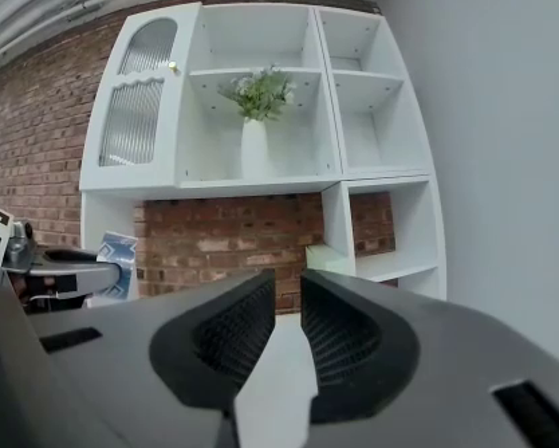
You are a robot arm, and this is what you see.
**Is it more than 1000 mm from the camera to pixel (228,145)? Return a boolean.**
False

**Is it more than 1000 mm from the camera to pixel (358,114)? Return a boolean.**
False

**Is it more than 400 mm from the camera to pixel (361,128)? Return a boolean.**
True

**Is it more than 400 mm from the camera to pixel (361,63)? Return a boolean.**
True

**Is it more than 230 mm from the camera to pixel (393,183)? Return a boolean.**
True

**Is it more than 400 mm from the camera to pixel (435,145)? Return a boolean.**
True

